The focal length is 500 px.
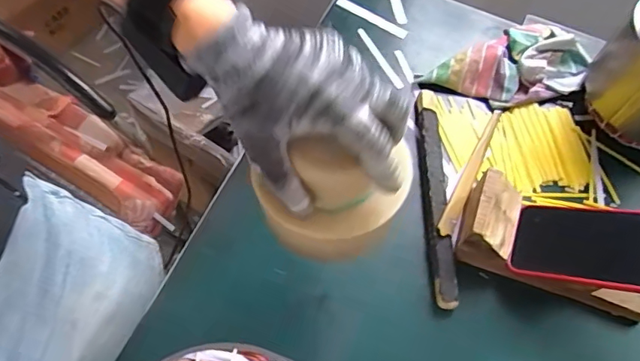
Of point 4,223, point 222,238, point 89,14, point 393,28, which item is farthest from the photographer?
point 89,14

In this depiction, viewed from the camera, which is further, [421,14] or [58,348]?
[421,14]

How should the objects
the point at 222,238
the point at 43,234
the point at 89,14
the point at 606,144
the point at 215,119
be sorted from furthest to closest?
the point at 89,14 > the point at 215,119 > the point at 606,144 > the point at 222,238 > the point at 43,234

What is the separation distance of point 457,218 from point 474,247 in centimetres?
3.8

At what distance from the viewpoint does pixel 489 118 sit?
0.634 m

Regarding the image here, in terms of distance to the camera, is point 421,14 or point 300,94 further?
point 421,14

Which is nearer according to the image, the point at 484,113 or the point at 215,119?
the point at 484,113

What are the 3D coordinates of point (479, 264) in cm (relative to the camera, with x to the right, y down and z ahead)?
(16.9, 8.9, 53.2)

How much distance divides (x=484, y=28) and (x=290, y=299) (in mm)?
471

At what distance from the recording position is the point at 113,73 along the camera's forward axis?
147.1 centimetres

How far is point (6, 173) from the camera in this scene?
14.57 inches

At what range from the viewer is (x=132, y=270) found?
552 mm

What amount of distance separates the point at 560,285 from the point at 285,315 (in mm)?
286

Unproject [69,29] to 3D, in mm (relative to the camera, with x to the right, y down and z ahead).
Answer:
(-716, -431, 1437)

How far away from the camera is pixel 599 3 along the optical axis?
1544 mm

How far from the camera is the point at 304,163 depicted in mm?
318

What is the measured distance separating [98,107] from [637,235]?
0.713 m

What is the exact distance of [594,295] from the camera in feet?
1.687

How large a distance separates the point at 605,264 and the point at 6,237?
1.745 ft

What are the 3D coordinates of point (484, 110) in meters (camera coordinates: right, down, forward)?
(0.210, -0.088, 0.640)

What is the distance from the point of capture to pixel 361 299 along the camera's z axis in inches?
19.95

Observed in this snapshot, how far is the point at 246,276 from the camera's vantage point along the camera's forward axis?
0.496m

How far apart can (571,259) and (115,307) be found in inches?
18.62
